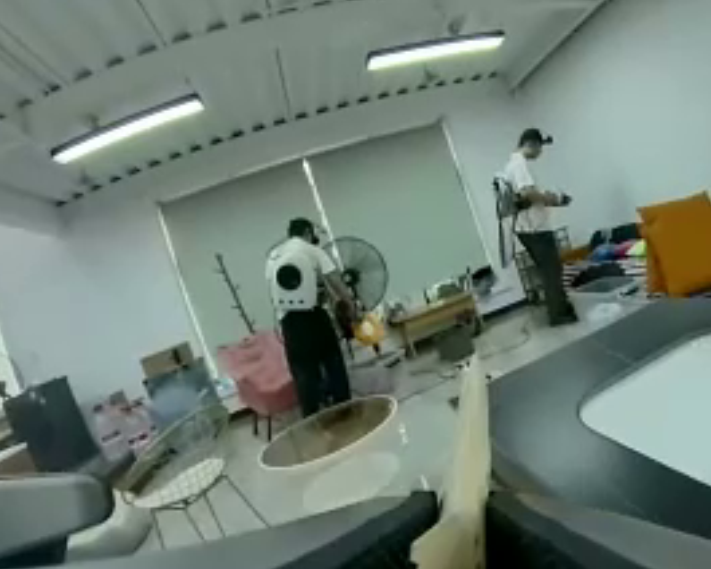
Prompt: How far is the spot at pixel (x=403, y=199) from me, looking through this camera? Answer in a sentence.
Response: It's roughly 4.9m from the lens.

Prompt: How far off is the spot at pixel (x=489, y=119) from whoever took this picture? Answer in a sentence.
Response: That's 4.8m.

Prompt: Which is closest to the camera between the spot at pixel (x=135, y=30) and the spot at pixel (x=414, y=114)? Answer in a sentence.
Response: The spot at pixel (x=135, y=30) sits closer.

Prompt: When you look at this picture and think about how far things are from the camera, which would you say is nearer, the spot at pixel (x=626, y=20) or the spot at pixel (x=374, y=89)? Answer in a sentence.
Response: It looks like the spot at pixel (x=626, y=20) is nearer.

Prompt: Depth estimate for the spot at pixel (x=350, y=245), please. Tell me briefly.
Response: 4.2m from the camera.

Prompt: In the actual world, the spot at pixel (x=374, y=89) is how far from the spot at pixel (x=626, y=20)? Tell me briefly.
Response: Roughly 2.7m in a straight line.

